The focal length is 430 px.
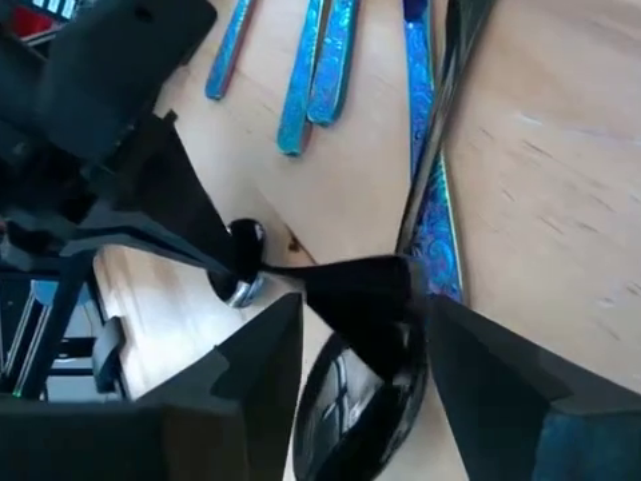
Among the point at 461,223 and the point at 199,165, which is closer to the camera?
the point at 461,223

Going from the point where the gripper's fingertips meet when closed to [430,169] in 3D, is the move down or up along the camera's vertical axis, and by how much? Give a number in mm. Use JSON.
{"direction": "up", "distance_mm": 43}

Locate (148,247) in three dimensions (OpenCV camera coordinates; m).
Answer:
(-0.082, 0.003, 0.209)

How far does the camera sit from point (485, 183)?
138mm

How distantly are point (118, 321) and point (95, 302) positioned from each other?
2.59 inches

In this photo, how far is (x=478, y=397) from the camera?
0.254ft

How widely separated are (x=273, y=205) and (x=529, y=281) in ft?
0.42

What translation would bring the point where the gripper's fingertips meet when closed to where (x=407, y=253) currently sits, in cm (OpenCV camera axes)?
(1.8, -1.4, 4.2)

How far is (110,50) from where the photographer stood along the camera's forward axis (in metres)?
0.12

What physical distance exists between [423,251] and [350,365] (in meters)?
0.04

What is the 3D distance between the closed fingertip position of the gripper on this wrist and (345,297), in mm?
44

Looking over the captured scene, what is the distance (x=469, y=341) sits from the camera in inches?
3.18

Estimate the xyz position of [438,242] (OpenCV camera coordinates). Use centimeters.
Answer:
(3.9, 0.1, 14.4)

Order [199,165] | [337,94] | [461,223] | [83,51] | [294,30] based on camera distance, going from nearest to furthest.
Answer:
[83,51]
[461,223]
[337,94]
[294,30]
[199,165]

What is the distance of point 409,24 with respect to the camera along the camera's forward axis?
0.542 ft

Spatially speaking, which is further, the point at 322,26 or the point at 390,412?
the point at 322,26

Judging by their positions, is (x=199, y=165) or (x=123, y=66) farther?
(x=199, y=165)

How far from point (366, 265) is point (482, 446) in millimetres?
81

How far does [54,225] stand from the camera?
18.7 centimetres

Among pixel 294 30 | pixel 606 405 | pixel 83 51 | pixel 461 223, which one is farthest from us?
pixel 294 30

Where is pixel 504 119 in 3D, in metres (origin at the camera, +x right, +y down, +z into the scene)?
(0.058, -0.038, 0.136)

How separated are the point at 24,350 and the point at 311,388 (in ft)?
1.48

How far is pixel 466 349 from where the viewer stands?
0.268 ft

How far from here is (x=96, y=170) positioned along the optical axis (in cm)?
16.7

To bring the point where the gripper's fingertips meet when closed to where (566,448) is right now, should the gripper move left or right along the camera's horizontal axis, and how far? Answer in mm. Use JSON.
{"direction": "right", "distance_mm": 19}

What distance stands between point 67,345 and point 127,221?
303mm

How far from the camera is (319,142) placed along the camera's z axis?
197mm
